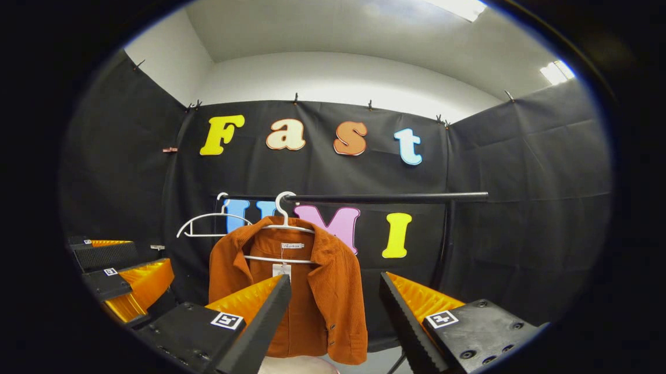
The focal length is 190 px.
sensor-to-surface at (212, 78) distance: 1155 millimetres
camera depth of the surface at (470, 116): 1092 millimetres
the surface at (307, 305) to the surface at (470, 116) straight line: 1694 millimetres
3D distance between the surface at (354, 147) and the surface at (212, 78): 1506 millimetres
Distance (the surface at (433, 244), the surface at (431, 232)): 87 millimetres
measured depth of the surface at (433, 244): 1026 millimetres
